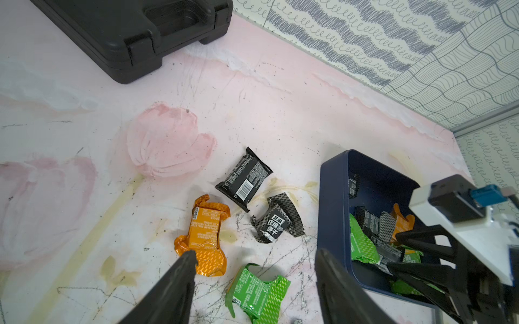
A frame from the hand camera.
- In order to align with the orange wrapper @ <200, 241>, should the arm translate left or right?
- Left!
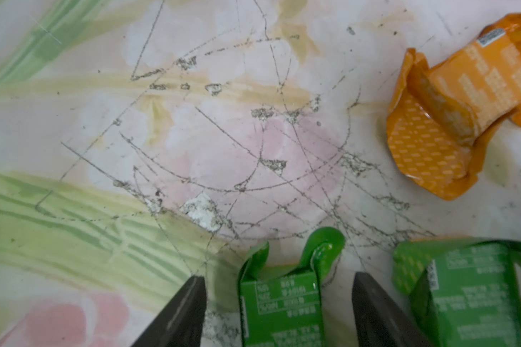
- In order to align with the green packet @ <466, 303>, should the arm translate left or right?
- Right!
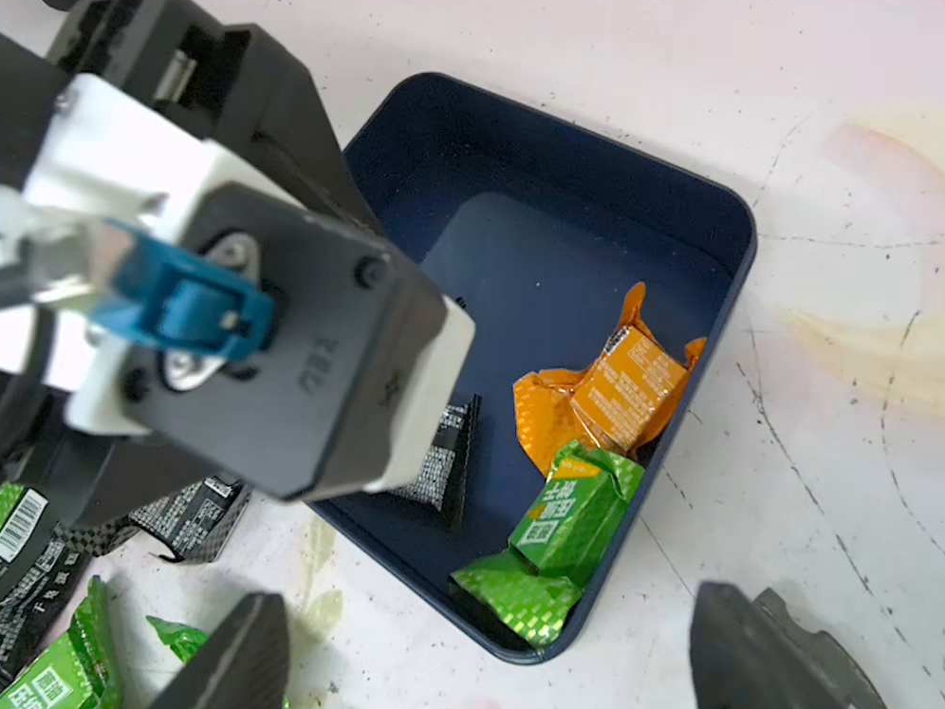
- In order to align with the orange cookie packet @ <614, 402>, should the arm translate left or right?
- Right!
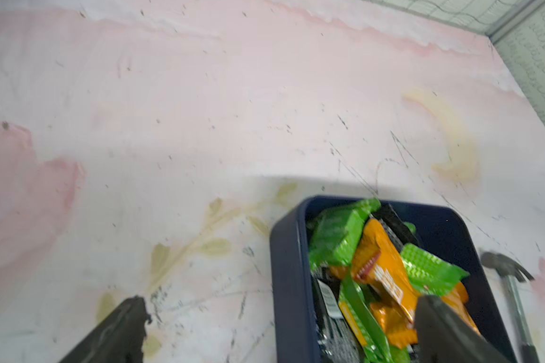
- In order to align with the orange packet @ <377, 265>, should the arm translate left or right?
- Right!
